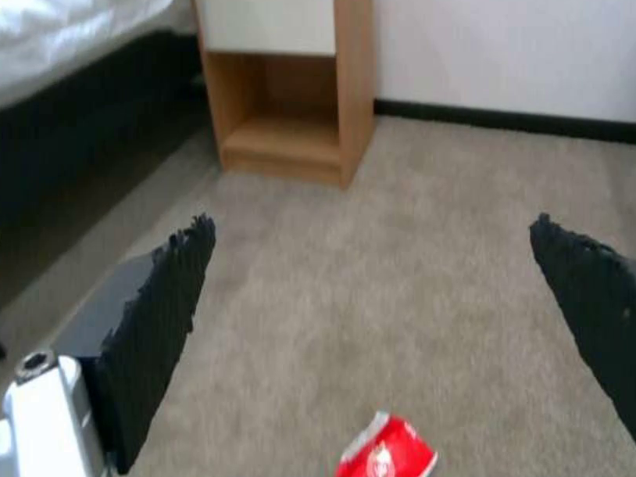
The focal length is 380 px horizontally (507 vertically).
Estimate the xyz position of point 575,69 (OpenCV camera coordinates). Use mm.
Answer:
(730, -360, 1022)

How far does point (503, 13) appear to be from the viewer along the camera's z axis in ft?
3.408

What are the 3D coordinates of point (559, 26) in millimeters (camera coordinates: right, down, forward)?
(665, -438, 996)

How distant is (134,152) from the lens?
127.6 cm

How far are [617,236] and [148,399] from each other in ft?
3.316

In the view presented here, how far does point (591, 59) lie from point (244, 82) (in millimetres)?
1000

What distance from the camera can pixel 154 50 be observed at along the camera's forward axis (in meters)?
0.975

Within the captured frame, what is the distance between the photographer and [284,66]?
4.107ft

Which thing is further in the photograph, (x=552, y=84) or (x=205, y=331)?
(x=552, y=84)

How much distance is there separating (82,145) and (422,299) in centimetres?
76.4

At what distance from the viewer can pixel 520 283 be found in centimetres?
74.8

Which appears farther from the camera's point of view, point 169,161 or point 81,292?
point 169,161

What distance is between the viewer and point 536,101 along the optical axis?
3.610 feet

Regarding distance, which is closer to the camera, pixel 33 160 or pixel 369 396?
pixel 369 396

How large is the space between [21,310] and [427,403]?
2.808ft

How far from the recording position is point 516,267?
781 mm

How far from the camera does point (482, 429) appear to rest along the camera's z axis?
0.567m
